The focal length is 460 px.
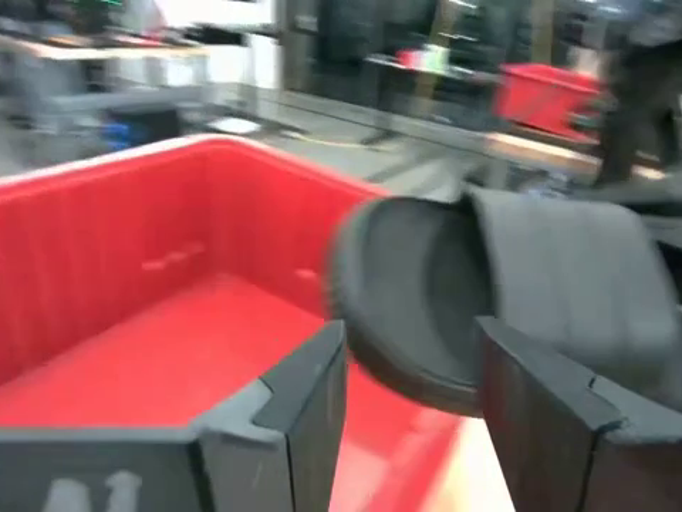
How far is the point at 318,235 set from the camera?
58.6 cm

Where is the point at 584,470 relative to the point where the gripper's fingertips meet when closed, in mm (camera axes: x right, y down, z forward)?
(15, 9, -49)

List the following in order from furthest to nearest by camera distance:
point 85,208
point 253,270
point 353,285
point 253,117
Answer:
point 253,117
point 253,270
point 85,208
point 353,285

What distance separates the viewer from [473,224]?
19.5cm

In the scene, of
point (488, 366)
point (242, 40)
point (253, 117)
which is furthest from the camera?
point (253, 117)

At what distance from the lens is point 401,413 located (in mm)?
516

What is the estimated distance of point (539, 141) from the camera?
6.412 feet

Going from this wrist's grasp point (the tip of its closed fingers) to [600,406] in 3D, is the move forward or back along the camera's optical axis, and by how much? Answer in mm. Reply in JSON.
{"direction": "back", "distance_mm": 46}

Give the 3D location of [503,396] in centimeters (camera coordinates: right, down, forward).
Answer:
(3.1, 2.7, 8.5)

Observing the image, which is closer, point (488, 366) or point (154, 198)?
point (488, 366)

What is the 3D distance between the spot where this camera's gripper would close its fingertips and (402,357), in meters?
0.044

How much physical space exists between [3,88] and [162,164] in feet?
13.074

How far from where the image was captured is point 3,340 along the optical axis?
1.521ft

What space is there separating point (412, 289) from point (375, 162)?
400.4 centimetres

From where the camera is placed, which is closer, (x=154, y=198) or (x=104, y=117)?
(x=154, y=198)

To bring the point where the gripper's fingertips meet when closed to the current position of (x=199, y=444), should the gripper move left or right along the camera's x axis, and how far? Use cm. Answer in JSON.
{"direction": "left", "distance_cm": 2.9}

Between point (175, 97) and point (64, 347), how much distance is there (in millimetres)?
3580

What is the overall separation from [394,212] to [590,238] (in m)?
0.082

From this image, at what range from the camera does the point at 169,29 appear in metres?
3.752

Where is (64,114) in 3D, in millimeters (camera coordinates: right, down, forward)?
(-1826, -937, 3167)

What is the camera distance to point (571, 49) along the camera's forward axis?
3417 mm

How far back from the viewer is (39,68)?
316.7 cm

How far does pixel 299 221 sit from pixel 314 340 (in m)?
0.508

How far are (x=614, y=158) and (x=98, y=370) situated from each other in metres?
0.609

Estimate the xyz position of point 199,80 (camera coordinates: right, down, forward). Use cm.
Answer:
(-118.1, -147.5, 395.7)

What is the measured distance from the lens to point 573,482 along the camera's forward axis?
62 millimetres
